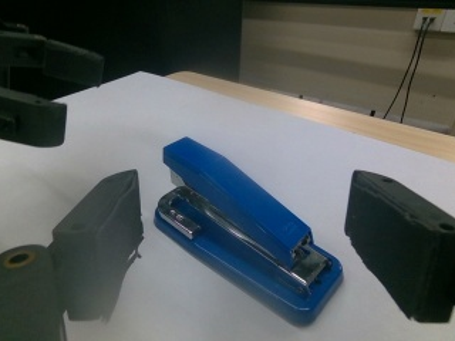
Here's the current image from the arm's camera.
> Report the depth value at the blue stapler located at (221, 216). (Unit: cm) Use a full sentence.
From where the picture was taken, the blue stapler located at (221, 216) is about 20.2 cm away.
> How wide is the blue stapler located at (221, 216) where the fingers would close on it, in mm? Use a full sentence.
The true width of the blue stapler located at (221, 216) is 59 mm.
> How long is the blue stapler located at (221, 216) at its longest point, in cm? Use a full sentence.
Measured end to end, the blue stapler located at (221, 216) is approximately 12.7 cm.
